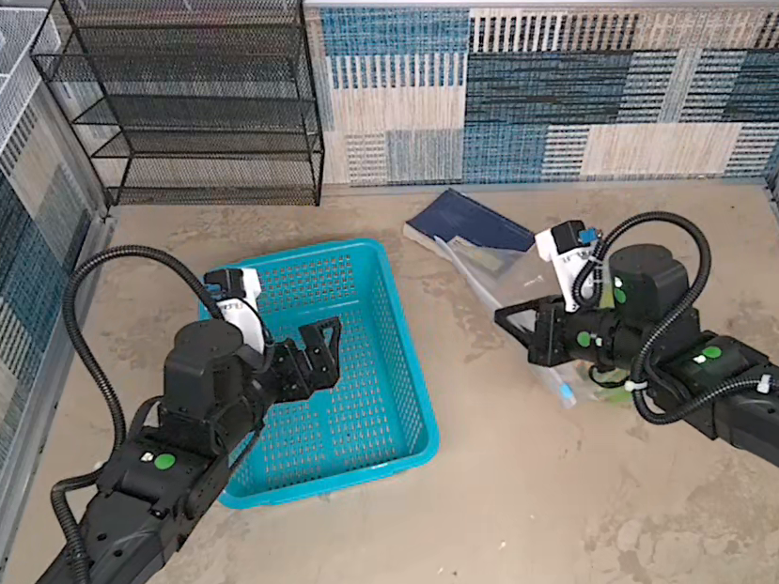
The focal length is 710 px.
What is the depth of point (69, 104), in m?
1.111
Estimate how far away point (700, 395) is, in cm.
60.0
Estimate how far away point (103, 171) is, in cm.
122.4
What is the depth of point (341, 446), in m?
0.941
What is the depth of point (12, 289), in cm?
101.1
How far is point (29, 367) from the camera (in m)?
1.050
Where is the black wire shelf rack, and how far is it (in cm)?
(174, 99), 112.0 cm
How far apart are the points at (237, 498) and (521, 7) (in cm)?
74.8
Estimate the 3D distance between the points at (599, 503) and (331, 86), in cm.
71.6
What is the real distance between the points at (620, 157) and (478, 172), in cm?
24.6
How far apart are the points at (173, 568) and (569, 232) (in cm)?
60.3
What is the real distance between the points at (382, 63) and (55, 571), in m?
0.805
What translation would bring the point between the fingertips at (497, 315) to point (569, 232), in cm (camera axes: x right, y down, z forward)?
6.5, -9.1, -8.0
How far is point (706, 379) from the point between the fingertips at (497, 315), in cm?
26.6
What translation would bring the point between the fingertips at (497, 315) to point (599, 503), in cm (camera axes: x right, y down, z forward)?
13.7, 24.2, 7.7
